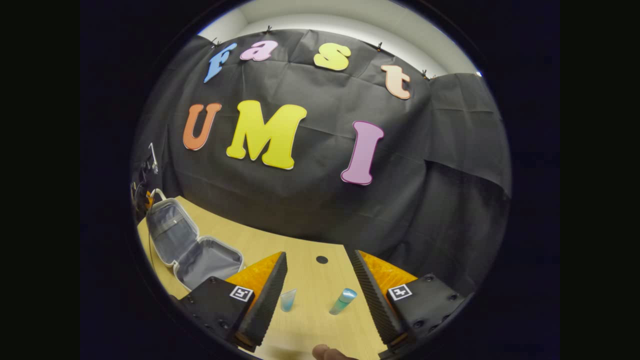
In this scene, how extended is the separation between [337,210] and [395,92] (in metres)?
0.793

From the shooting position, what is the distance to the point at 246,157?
2.307ft

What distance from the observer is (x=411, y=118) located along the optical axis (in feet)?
2.289

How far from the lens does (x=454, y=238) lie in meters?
0.615

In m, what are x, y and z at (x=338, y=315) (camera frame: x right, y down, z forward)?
(0.066, 0.438, 0.387)

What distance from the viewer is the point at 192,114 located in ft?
2.019

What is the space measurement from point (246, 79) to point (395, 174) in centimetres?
96.9

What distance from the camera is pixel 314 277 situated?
1.833 ft

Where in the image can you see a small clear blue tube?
(288, 300)

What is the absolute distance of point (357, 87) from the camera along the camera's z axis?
629 millimetres

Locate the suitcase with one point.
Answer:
[190,245]

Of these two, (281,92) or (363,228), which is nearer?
(281,92)

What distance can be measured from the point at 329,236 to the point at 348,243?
124mm

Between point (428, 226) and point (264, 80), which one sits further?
point (428, 226)

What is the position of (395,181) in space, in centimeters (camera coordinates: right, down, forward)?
(40.6, -8.1, 79.7)

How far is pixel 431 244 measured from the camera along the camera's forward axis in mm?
732

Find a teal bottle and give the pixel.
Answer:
[343,301]

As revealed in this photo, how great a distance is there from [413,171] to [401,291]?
903mm

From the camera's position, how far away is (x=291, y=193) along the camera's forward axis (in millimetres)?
758
